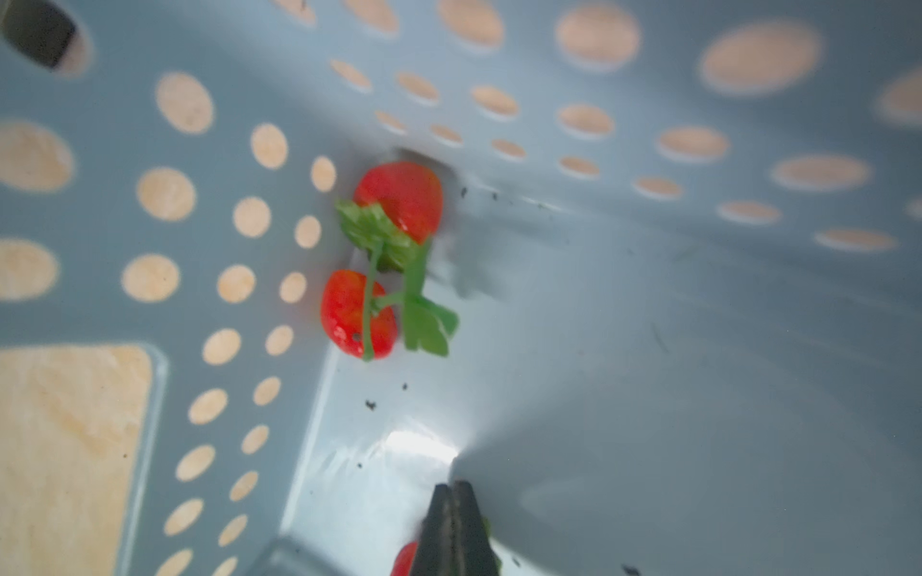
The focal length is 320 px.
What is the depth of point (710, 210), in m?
0.062
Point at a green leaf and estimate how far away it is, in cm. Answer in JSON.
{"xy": [366, 224], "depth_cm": 8.5}
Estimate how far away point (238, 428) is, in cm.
8.7
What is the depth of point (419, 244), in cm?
8.6
